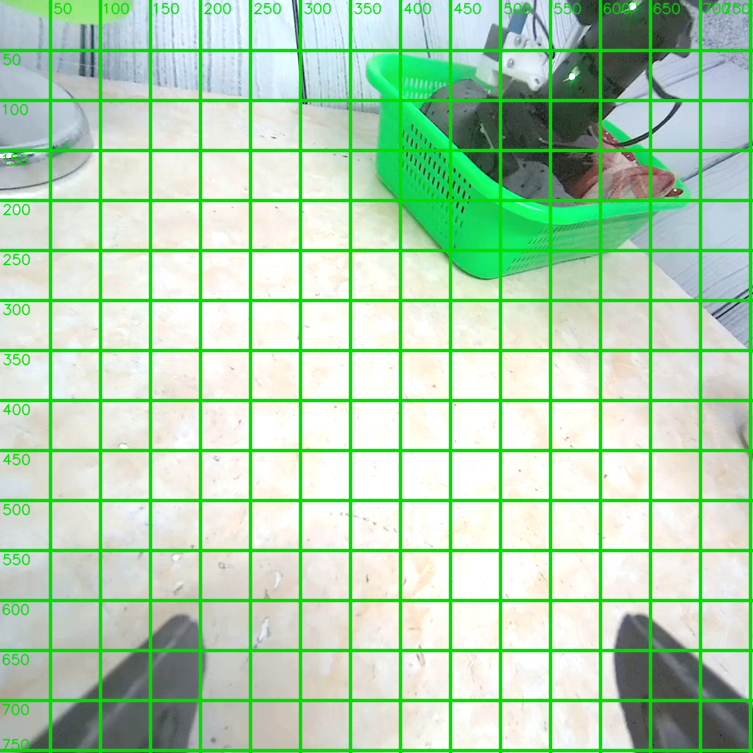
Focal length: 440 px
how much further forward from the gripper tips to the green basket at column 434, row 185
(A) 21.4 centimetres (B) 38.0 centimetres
B
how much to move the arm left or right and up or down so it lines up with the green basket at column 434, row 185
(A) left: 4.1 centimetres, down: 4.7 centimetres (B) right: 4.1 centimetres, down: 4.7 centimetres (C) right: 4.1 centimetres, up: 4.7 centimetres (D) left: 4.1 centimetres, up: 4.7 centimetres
C
